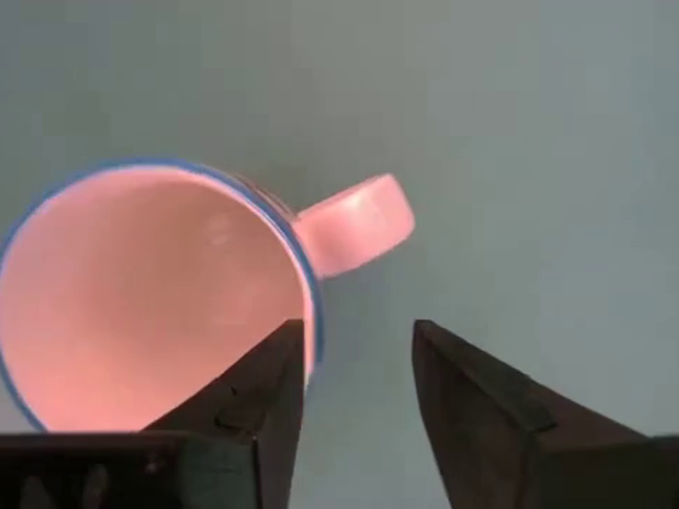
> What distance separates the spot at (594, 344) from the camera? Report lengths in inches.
approx. 8.8 inches
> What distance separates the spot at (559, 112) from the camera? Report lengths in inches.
approx. 8.0 inches
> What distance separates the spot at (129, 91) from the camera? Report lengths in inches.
approx. 7.8 inches
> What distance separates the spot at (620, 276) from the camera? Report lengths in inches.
approx. 8.6 inches
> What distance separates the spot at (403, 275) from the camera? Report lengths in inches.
approx. 8.5 inches
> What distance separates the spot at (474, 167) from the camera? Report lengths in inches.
approx. 8.2 inches
